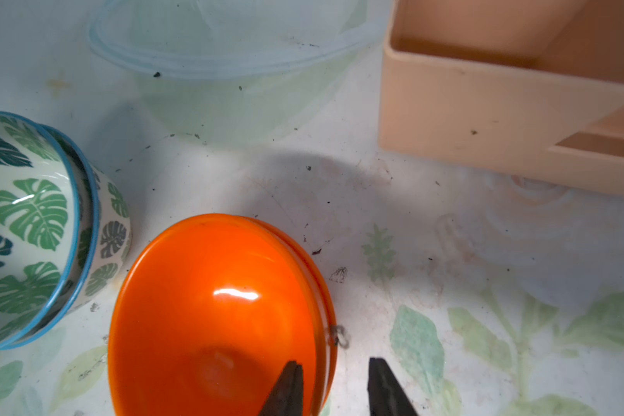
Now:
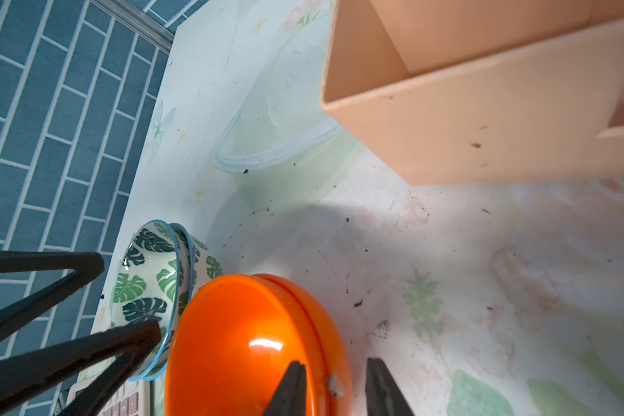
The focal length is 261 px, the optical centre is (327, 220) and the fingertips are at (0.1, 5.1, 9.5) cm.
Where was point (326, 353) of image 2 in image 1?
[328, 305]
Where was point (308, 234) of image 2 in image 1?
[258, 175]
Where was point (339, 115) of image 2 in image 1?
[398, 67]
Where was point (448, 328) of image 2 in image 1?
[397, 273]
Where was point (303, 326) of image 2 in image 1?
[310, 275]
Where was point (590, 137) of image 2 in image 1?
[542, 148]
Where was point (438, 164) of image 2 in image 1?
[428, 138]
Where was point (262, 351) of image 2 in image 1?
[228, 300]
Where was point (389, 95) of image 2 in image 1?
[463, 70]
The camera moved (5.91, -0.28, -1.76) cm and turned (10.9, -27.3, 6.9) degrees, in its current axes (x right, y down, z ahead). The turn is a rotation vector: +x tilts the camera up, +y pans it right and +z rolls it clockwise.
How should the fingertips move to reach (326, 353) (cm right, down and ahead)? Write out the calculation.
In image 1: (328, 305)
Lens distortion: small
Without the rotation = (328, 305) rotated by (-10.9, 27.3, -6.9) degrees = (487, 373)
Shift in x = 487 − 326 = 161 px
Pixels from centre = 487 − 327 = 160 px
Depth = (focal length × move right − pixels from centre × move ahead) / shift = (261 × 5.91 − 160 × (-1.76)) / 161 = (1542.51 − (-281.6)) / 161 = 1824.11 / 161 = 11.3 cm
Right of the camera ≈ -0.1 cm
Down from the camera ≈ 5.4 cm
From the fingertips = (right, down, depth) − fingertips = (-0.1, 5.4, 11.3) − (0.1, 5.1, 9.5) = (-0.2, 0.3, 1.8) cm
Between the fingers? maybe
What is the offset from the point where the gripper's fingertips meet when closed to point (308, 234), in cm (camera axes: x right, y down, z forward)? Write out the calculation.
In image 1: (258, 175)
Lens distortion: small
Without the rotation = (258, 175) rotated by (-10.9, 27.3, -6.9) degrees = (383, 227)
Shift in x = 383 − 308 = 75 px
Pixels from centre = 383 − 327 = 56 px
Depth = (focal length × move right − pixels from centre × move ahead) / shift = (261 × 5.91 − 56 × (-1.76)) / 75 = (1542.51 − (-98.56)) / 75 = 1641.07 / 75 = 21.9 cm
Right of the camera = (x − centre x) × depth / focal length = (308 − 327) × 21.9 / 261 = -1.6 cm
Down from the camera = (y − centre y) × depth / focal length = (234 − 220) × 21.9 / 261 = 1.2 cm
From the fingertips = (right, down, depth) − fingertips = (-1.6, 1.2, 21.9) − (0.1, 5.1, 9.5) = (-1.7, -3.9, 12.4) cm
Between the fingers? no
